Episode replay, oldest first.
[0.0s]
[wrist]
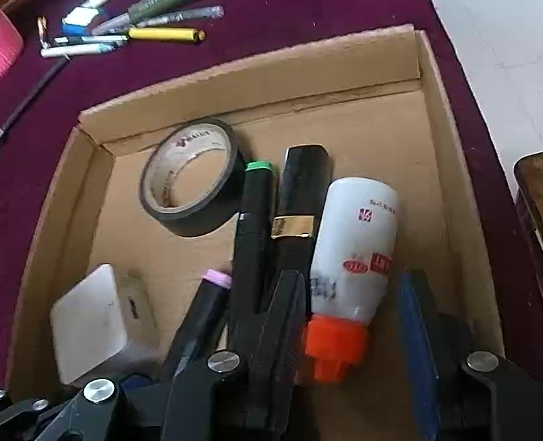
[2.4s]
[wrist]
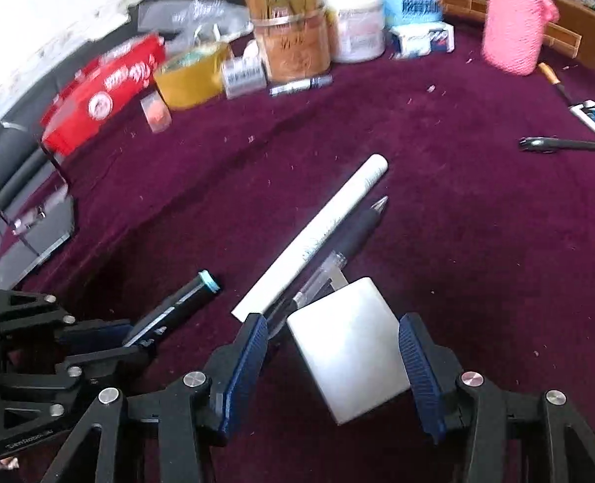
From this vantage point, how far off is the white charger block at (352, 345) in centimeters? That's 12.2 centimetres.
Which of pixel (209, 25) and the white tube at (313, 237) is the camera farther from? Pixel (209, 25) sits farther back.
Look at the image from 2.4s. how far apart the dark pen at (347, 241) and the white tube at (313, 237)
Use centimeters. The distance is about 2.0 centimetres.
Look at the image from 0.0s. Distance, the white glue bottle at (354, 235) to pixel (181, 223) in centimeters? Around 9.0 centimetres.
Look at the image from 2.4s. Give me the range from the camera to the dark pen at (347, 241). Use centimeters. Looks like 17.6 centimetres.
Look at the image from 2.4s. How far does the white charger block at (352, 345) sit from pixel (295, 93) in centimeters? Roughly 26.8 centimetres in a straight line.
